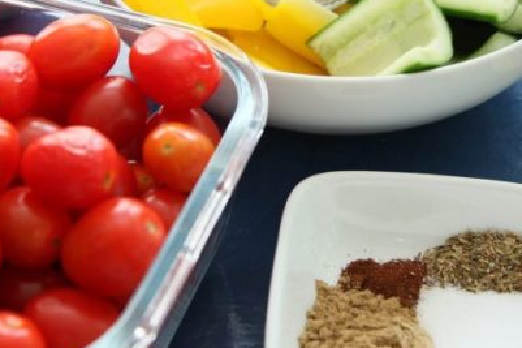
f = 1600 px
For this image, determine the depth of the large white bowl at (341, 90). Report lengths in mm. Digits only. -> 524
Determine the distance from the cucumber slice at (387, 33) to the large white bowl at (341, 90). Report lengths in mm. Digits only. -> 34
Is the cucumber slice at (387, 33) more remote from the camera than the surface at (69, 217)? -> yes
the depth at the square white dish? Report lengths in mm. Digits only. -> 500
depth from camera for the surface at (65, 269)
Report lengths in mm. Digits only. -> 464
